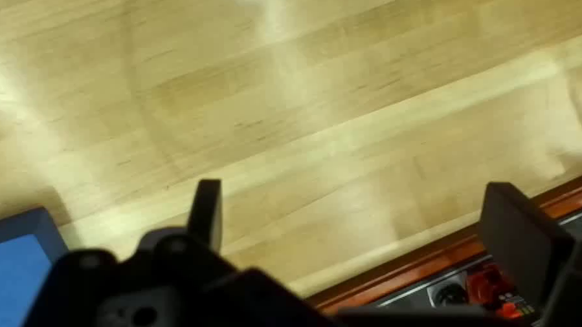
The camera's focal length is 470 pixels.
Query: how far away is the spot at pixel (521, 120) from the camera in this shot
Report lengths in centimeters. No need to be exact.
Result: Approx. 41 centimeters.
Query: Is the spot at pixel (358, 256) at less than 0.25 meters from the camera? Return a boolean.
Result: False
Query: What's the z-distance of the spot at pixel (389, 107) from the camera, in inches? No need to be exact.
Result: Approx. 15 inches.
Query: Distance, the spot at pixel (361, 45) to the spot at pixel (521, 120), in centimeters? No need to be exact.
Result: Approx. 16 centimeters.
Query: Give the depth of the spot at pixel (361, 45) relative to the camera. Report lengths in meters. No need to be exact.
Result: Approx. 0.35 meters.
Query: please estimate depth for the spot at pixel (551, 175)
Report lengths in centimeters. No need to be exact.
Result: Approx. 44 centimeters.
